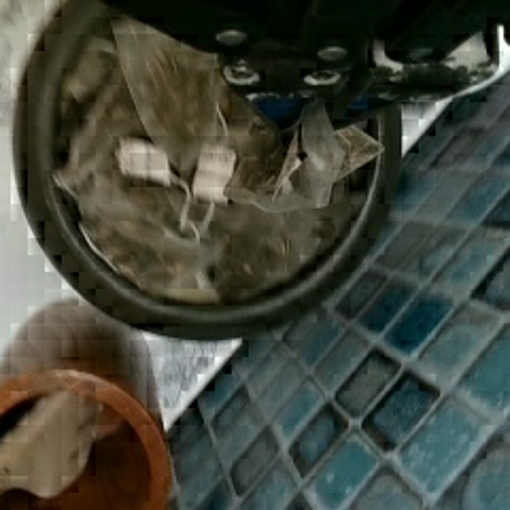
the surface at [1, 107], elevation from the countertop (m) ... 0.000
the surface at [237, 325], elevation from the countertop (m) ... 0.141
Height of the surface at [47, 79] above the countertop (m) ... 0.140
